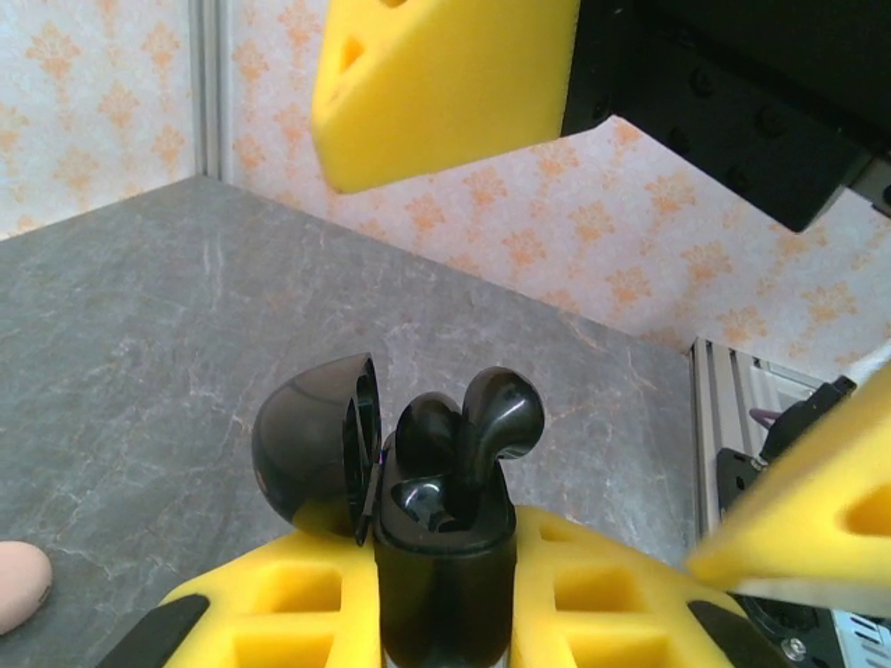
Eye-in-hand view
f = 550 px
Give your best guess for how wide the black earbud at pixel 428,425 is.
about 1.0 centimeters

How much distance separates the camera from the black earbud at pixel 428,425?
about 8.7 centimeters

